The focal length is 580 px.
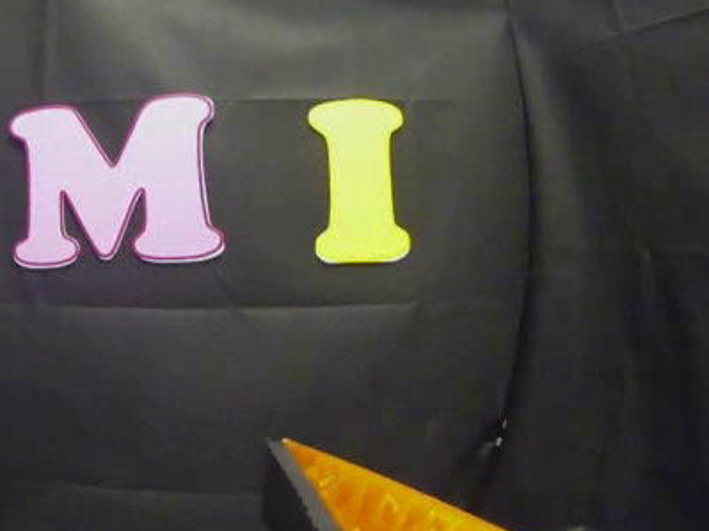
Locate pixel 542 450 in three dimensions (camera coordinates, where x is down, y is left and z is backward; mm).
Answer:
(363, -361, -953)

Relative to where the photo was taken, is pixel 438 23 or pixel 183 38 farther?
pixel 438 23

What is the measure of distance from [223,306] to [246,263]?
0.275 ft

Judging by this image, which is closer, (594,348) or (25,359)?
(25,359)

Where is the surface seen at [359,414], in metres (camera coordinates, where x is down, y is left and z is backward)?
(0.278, -0.022, -0.940)

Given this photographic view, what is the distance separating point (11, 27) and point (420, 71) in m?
0.739

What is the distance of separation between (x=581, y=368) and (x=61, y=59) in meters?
1.064

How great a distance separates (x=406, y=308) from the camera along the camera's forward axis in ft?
3.132

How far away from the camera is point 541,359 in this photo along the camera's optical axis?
3.242 feet

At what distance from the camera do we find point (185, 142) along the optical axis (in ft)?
2.885

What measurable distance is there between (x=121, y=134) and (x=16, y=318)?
39.0 cm

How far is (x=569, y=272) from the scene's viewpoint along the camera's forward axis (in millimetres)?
952

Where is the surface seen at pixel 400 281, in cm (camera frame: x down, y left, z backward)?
(3.0, -7.7, -95.2)

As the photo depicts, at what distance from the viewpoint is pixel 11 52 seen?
820mm

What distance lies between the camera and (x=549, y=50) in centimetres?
95.5

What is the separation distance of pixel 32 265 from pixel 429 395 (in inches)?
27.66

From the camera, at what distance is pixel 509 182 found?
1002mm

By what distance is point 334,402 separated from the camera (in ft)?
3.043

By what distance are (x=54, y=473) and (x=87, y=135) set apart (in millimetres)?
658

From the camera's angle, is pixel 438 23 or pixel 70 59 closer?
pixel 70 59

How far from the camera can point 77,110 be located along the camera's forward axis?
84.3cm
